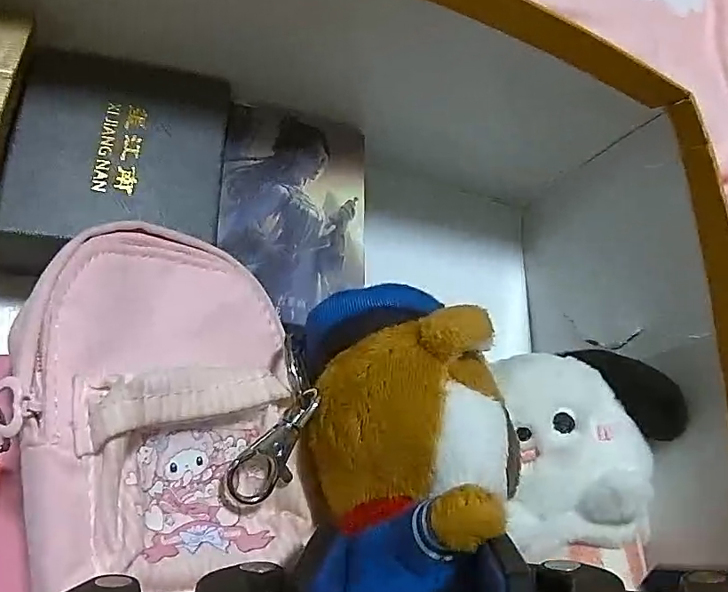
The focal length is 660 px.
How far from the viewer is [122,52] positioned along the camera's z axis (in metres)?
0.21

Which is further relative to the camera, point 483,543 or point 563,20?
point 563,20

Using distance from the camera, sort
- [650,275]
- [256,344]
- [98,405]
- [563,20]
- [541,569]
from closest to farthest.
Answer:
[541,569]
[98,405]
[256,344]
[563,20]
[650,275]

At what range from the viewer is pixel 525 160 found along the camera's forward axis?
28.1 centimetres

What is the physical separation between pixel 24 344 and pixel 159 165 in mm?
82

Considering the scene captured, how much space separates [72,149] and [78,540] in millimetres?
122

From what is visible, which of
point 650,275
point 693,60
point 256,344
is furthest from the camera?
point 693,60

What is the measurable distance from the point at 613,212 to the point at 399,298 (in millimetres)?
127

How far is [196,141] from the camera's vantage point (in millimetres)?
217

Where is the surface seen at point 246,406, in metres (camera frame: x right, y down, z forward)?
(-0.030, 0.027, 0.164)

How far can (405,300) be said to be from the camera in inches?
7.31

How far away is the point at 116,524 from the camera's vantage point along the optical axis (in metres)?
0.14

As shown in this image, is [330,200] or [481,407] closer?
[481,407]

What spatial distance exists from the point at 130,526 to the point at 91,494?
0.01m

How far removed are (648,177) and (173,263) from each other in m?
0.18

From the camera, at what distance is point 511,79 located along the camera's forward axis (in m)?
0.23

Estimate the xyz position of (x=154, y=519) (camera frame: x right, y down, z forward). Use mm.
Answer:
(-51, 52, 146)

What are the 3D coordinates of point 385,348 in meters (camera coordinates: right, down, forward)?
(0.005, 0.013, 0.164)

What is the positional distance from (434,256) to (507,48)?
0.10 meters

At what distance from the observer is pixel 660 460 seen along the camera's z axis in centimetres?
21.9

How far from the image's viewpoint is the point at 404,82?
0.24 m

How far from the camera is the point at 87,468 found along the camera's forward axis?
144 mm
